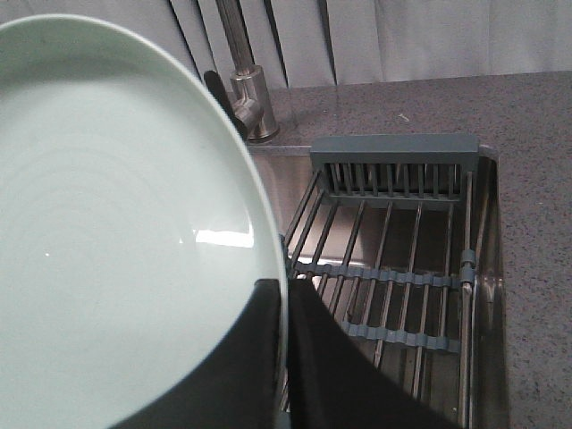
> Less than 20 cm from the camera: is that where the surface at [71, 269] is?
yes
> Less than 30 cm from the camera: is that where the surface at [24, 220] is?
yes
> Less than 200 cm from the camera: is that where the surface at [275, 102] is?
yes
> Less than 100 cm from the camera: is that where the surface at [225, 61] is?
yes
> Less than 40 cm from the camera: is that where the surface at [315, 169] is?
no
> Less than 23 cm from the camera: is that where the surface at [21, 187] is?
yes
